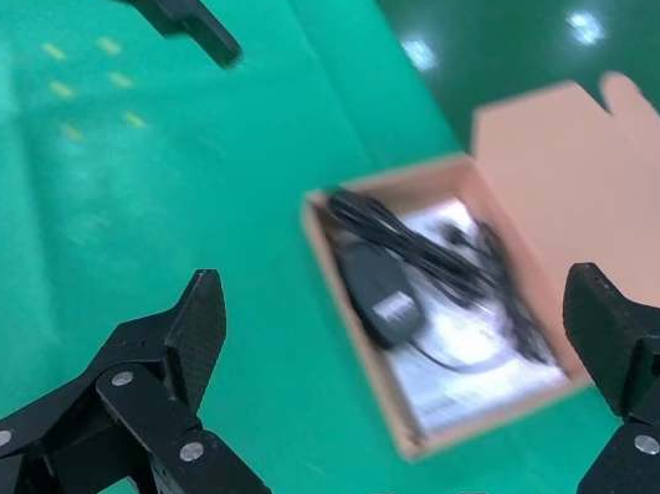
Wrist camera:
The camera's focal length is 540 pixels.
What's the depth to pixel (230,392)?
463 mm.

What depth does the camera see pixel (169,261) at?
523 mm.

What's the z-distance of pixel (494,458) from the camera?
431 mm.

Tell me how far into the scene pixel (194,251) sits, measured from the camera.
528 mm.

